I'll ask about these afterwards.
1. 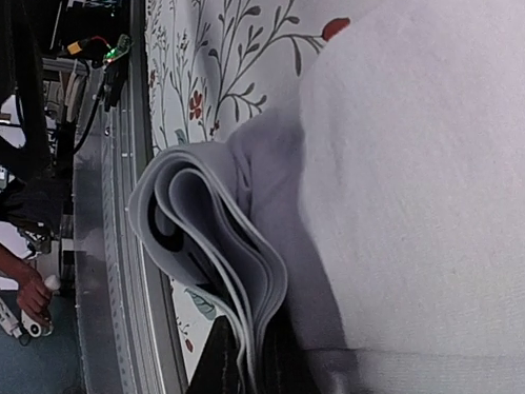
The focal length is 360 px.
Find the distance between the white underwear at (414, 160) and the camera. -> 6.8 cm from the camera.
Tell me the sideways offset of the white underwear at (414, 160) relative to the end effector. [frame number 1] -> 3.3 cm right, roughly.
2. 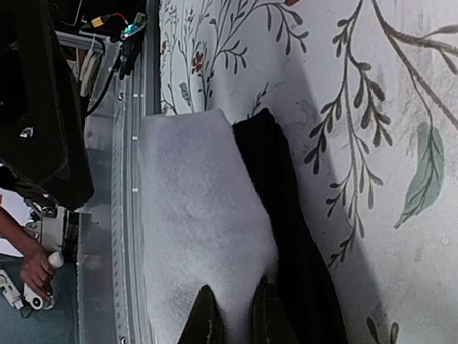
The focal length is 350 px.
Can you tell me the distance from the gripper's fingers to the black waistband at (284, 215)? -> Approximately 3.1 cm.
